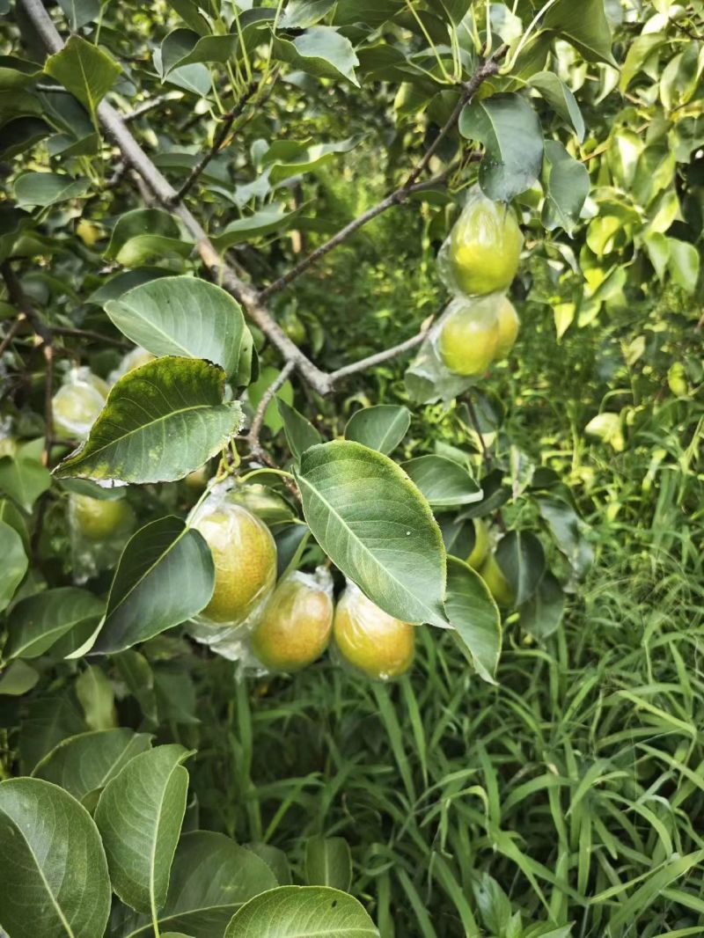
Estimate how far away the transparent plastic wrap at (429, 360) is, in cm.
96.2
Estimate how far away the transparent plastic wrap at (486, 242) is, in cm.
87.4
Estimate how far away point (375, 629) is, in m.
0.78
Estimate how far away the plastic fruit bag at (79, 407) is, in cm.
101.5
